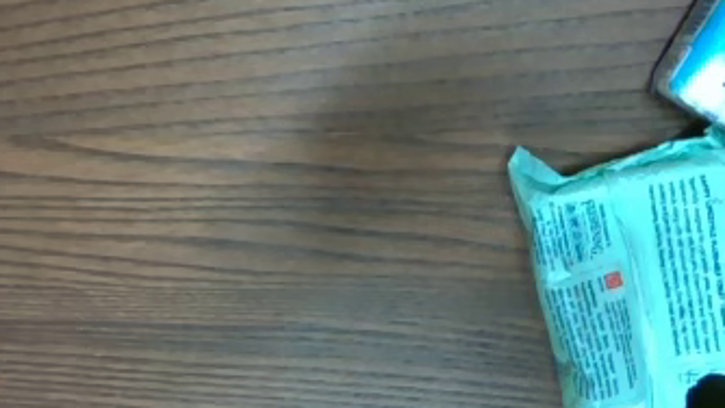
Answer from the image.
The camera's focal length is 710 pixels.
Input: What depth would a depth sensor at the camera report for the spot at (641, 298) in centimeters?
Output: 22.9 centimeters
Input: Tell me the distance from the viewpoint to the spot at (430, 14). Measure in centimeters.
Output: 24.2 centimeters
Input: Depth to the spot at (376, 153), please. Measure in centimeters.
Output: 25.4 centimeters
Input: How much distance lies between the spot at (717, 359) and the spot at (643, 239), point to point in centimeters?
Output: 4.9 centimeters
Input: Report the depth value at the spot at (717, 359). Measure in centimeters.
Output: 23.3 centimeters
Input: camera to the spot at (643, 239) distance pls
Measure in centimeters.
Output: 22.2 centimeters
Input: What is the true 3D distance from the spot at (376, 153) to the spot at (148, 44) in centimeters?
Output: 9.3 centimeters
